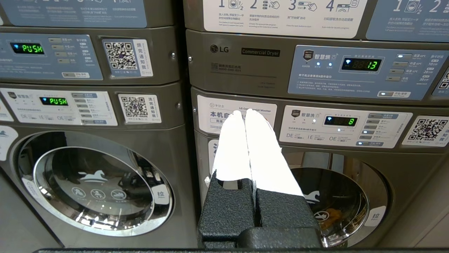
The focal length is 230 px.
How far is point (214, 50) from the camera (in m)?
0.475
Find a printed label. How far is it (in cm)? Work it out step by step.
Pixel: (326, 18)
Edges: (203, 19), (361, 19)
Apparent size = 361 − 203 = 158 px
True size ≈ 28.6 cm
Depth = focal length × true size / apparent size = 230 × 28.6 / 158 = 41.6 cm
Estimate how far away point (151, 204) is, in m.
0.846
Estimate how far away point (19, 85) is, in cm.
56.7
